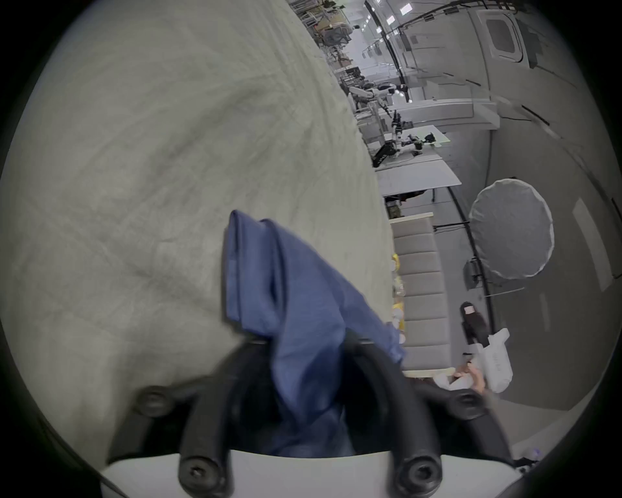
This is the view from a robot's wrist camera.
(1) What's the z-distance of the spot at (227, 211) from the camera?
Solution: Close to 82 millimeters.
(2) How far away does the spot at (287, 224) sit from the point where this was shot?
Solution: Roughly 129 millimeters.
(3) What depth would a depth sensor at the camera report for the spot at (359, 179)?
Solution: Close to 422 millimeters.
